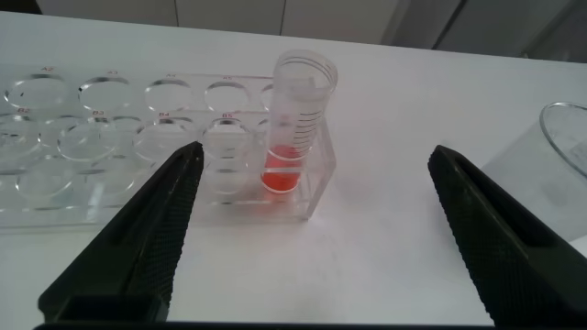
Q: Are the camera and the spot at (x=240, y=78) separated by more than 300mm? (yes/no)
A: No
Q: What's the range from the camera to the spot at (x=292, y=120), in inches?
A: Approximately 6.0in.
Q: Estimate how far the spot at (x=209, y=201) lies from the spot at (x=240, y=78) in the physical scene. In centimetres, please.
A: About 9.1cm apart.
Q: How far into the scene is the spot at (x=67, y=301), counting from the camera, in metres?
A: Its depth is about 0.060m.
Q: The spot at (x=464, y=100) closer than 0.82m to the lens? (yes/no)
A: Yes
